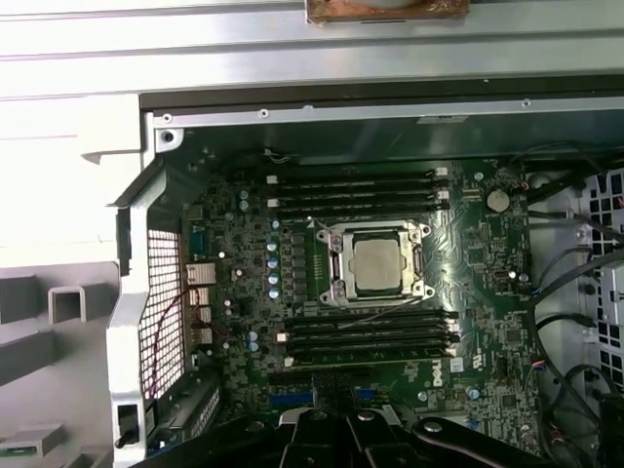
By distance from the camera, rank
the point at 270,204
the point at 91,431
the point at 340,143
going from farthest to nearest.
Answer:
the point at 91,431, the point at 270,204, the point at 340,143

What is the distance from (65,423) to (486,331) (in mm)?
393

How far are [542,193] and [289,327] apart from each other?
0.266m

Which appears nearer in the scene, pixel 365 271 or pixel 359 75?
pixel 365 271

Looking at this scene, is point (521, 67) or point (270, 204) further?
point (521, 67)

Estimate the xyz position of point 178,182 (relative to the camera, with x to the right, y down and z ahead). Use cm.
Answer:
(-8.1, -3.4, 24.0)

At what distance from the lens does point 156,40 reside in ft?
1.206

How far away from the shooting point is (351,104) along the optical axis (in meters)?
0.198

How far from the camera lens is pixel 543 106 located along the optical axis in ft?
0.657

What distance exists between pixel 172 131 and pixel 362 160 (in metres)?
0.184

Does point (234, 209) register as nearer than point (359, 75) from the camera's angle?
Yes

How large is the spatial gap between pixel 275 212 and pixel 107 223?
0.156m

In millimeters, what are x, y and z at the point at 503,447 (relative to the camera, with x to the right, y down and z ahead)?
(49, 53, 97)

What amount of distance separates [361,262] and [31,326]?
307 millimetres

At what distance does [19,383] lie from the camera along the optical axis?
351mm

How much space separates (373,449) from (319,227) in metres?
0.261

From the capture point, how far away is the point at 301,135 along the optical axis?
0.238 m

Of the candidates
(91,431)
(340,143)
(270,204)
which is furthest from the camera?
(91,431)

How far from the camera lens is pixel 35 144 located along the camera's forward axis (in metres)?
0.363

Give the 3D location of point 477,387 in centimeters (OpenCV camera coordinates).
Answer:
(15.0, 13.5, 34.5)

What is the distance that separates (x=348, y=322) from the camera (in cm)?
34.2

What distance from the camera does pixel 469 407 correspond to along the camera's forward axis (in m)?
0.345

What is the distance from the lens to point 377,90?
198mm
